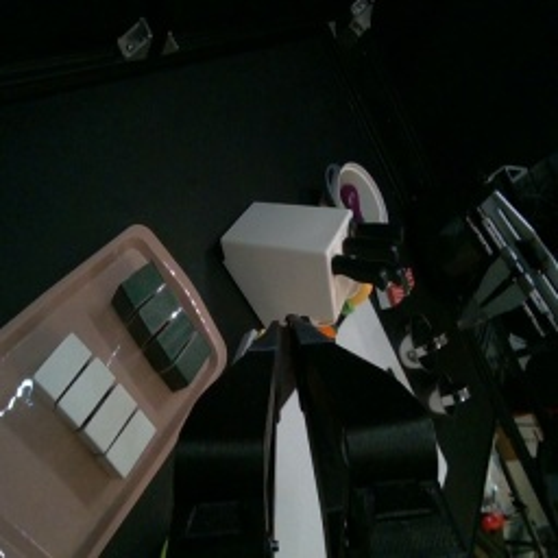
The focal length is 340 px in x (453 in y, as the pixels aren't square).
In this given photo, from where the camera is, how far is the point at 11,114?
0.295 meters

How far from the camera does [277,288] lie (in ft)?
1.212

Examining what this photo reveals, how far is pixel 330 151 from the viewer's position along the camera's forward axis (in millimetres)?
576

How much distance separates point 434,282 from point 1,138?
66.1 cm

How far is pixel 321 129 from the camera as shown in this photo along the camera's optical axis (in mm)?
575

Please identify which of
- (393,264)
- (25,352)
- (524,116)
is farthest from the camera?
(524,116)

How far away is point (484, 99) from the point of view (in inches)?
27.72

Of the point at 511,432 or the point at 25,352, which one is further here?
the point at 511,432

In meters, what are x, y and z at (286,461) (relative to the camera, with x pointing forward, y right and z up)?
(0.378, 0.007, -0.149)

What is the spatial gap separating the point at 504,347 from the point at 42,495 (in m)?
0.896

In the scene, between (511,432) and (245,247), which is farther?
(511,432)

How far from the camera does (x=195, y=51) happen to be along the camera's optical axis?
0.428 metres

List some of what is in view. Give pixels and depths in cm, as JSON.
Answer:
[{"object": "tray", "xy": [44, 513], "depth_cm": 24.4}, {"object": "white sushi roll", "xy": [88, 393], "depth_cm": 24.7}]

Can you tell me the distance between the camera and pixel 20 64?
0.986 feet

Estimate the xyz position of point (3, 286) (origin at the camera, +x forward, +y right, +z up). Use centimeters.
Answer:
(26.2, -21.5, -0.3)

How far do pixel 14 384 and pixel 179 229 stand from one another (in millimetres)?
179

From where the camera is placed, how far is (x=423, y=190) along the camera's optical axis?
747 mm

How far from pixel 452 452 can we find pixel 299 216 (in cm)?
43.8
